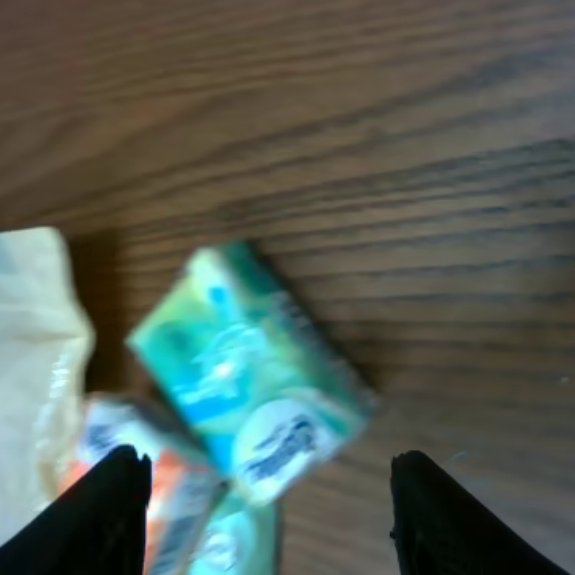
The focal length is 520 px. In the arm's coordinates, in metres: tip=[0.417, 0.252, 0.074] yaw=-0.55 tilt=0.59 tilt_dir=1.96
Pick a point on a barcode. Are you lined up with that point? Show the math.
Barcode: pixel (179, 534)
Going straight down, the gripper lands at: (404, 373)
Gap right in the picture ≈ -0.063 m
Gap up in the picture ≈ -0.055 m
Picture right, in the arm's axes = (cos(yaw), sin(yaw)) = (cos(-0.55), sin(-0.55)) = (0.853, -0.523)
Picture up, in the arm's axes = (-sin(yaw), cos(yaw)) = (0.523, 0.853)
Move = gap right × picture right + gap up × picture up = -0.063 × (0.853, -0.523) + (-0.055) × (0.523, 0.853) = (-0.083, -0.014) m
Goal = tip + move = (0.417, 0.252) + (-0.083, -0.014) = (0.334, 0.238) m
Distance to move = √((-0.083)² + (-0.014)²) = 0.084 m
Lined up (within 0.02 m)? 0.084 ≥ 0.02, so no
